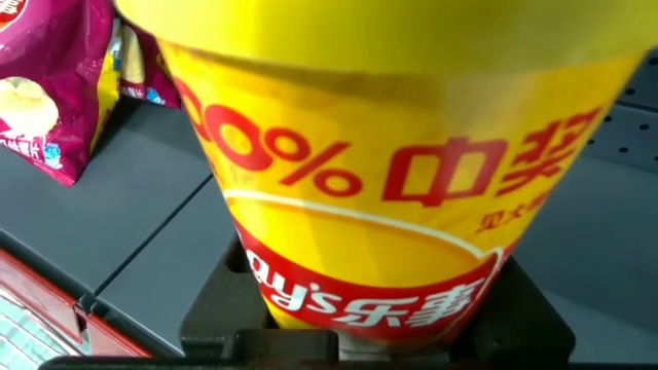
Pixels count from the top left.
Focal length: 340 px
**How far does the spot at 189,161 lie from the point of view of this shot (inches)? Round it. Tell me briefly.**
Depth: 12 inches.

**What distance separates the spot at 579,253 from the camera (inches)? Round it. Tell me briefly.**
Approximately 9 inches.

**Is the spot at 640,127 more distant from the camera than 20 inches? True or false?**
false

